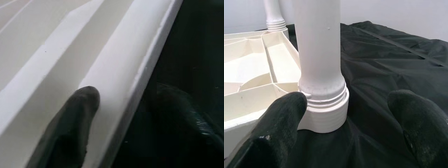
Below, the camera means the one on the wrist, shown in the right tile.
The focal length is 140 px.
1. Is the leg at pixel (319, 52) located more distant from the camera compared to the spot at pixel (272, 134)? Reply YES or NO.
YES.
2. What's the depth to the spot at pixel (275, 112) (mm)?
It's about 67 mm away.
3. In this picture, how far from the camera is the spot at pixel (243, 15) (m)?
I'd estimate 0.380 m.
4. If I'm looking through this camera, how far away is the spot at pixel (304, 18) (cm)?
It's 9.8 cm away.
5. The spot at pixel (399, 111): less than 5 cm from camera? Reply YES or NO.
NO.
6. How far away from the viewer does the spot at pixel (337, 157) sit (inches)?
It's roughly 4.4 in from the lens.
